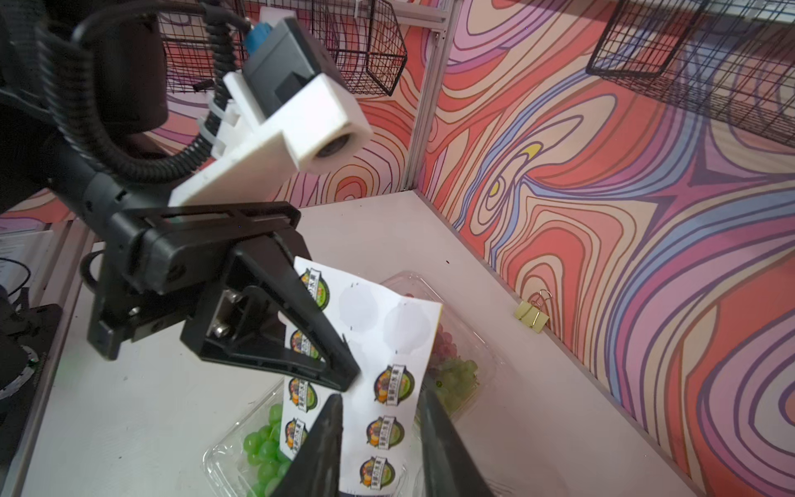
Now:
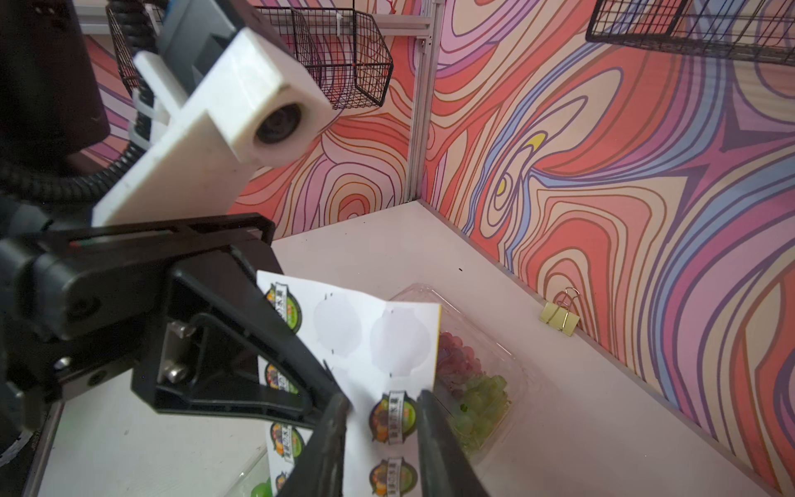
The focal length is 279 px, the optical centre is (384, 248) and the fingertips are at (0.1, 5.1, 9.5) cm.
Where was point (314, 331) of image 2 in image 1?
[337, 310]
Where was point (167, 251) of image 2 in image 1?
[232, 233]
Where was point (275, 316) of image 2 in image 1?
[307, 294]
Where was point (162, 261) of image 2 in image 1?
[228, 241]
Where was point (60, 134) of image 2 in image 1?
[136, 119]
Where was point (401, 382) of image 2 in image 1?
[403, 358]
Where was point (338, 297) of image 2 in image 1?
[362, 287]
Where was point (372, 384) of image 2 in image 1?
[380, 357]
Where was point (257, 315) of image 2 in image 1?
[295, 293]
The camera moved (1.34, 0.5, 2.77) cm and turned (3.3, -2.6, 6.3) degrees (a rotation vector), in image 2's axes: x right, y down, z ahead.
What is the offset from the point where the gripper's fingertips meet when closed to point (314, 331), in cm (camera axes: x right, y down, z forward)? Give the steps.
Match in image 1: (337, 310)
Lens distortion: small
With the camera's turn undone = (337, 310) rotated by (-3.3, 2.6, -6.3) degrees = (357, 331)
Parallax in x = 357 - 314 = 43 px
Pixels from centre = 357 - 384 = -27 px
Depth = (focal length * move right - pixels from centre * move ahead) / parallax = (279 * 1.34 - (-27) * 2.77) / 43 = (373.86 - (-74.79)) / 43 = 448.65 / 43 = 10.4 cm
Right of the camera ~ -2.6 cm
Down from the camera ~ 2.9 cm
From the fingertips = (right, down, depth) - fingertips = (-2.6, 2.9, 10.4) - (0.1, 5.1, 9.5) = (-2.7, -2.2, 0.9) cm
Is that point where the fingertips would close? no
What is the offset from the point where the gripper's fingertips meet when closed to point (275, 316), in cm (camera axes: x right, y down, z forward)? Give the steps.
Match in image 1: (307, 294)
Lens distortion: small
With the camera's turn undone = (307, 294) rotated by (-3.3, 2.6, -6.3) degrees = (326, 318)
Parallax in x = 326 - 275 = 51 px
Pixels from centre = 326 - 384 = -58 px
Depth = (focal length * move right - pixels from centre * move ahead) / parallax = (279 * 1.34 - (-58) * 2.77) / 51 = (373.86 - (-160.66)) / 51 = 534.52 / 51 = 10.5 cm
Right of the camera ~ -4.1 cm
Down from the camera ~ 2.4 cm
From the fingertips = (right, down, depth) - fingertips = (-4.1, 2.4, 10.5) - (0.1, 5.1, 9.5) = (-4.2, -2.7, 1.0) cm
Is that point where the fingertips would close? no
